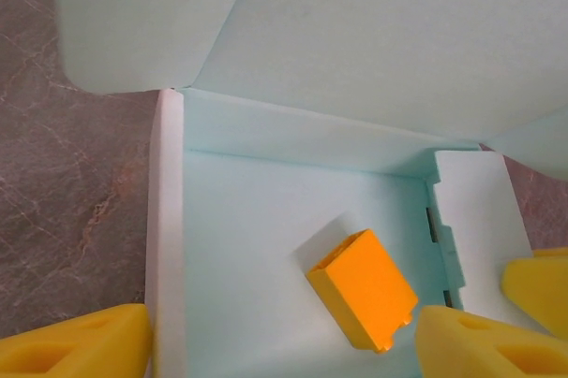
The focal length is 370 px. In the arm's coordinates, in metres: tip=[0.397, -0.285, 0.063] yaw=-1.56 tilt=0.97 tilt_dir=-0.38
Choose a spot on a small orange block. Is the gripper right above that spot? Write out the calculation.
Small orange block: pixel (359, 283)
Going straight down, the gripper lands at: (220, 329)
Offset right in the image ≈ 0.050 m
Offset up in the image ≈ 0.017 m
Image right, in the arm's axes = (cos(yaw), sin(yaw)) = (cos(-1.56), sin(-1.56)) = (0.011, -1.000)
Image up, in the arm's axes = (-sin(yaw), cos(yaw)) = (1.000, 0.011)
Move = offset right × image right + offset up × image up = 0.050 × (0.011, -1.000) + 0.017 × (1.000, 0.011) = (0.018, -0.050) m
Goal = tip + move = (0.397, -0.285) + (0.018, -0.050) = (0.415, -0.335) m
Length of the move = √(0.018² + (-0.050)²) = 0.053 m
Lined up (within 0.02 m)? 0.053 ≥ 0.02, so no
